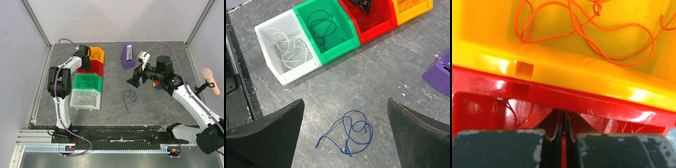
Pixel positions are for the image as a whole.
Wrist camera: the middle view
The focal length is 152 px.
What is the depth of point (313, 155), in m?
0.364
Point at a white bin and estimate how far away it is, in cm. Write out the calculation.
Location: (303, 73)
Edge pixels: (270, 19), (300, 76)
Apparent size = √((300 − 270)² + (76 − 19)²) = 64 px
Actual size ≈ 18.6 cm
Distance from the camera = focal length × actual size / apparent size = 152 × 18.6 / 64 = 44.2 cm
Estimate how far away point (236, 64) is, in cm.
48.3
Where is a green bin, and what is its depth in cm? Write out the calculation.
Location: (341, 52)
Edge pixels: (307, 37), (348, 15)
Apparent size = √((348 − 307)² + (37 − 15)²) = 47 px
Actual size ≈ 12.0 cm
Distance from the camera = focal length × actual size / apparent size = 152 × 12.0 / 47 = 38.8 cm
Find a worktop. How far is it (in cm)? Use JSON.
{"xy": [394, 87], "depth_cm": 39.9}
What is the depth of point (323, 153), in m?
0.363
